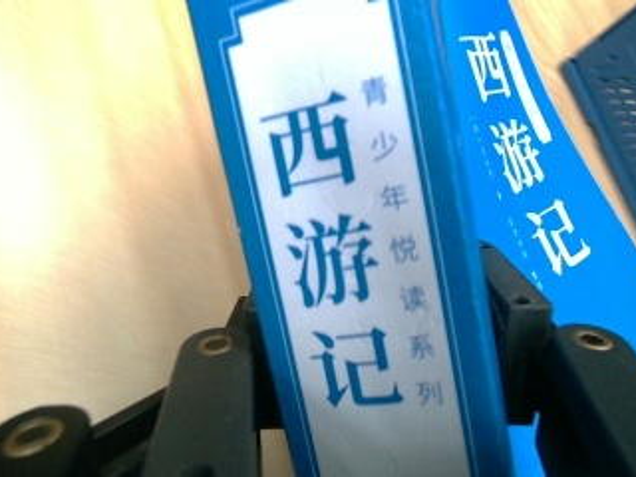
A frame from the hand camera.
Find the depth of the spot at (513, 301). approx. 3.0 in
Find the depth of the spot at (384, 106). approx. 2.4 in
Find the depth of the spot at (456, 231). approx. 2.4 in
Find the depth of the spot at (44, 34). approx. 5.8 in
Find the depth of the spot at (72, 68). approx. 5.8 in
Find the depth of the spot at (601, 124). approx. 8.6 in
